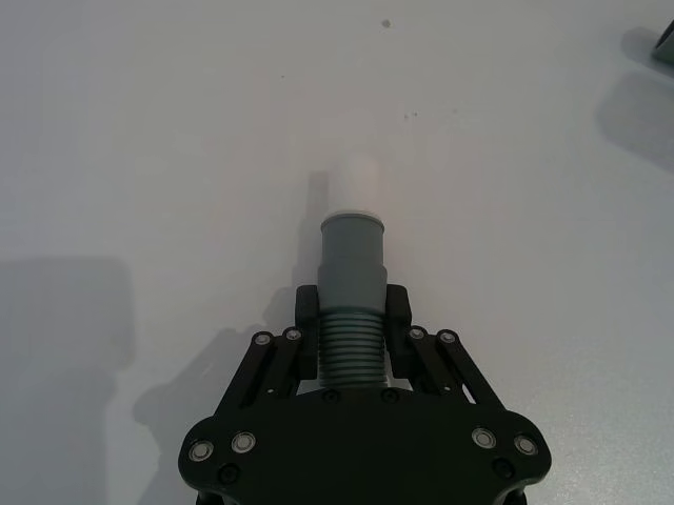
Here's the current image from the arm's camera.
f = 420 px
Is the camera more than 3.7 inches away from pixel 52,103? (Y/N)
Y

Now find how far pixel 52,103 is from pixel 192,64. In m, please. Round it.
approximately 0.07 metres

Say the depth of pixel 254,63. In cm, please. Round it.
approximately 22 centimetres

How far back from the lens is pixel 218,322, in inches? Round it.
approximately 7 inches

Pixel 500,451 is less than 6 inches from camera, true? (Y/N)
Y

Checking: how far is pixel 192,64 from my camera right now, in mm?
approximately 220 millimetres

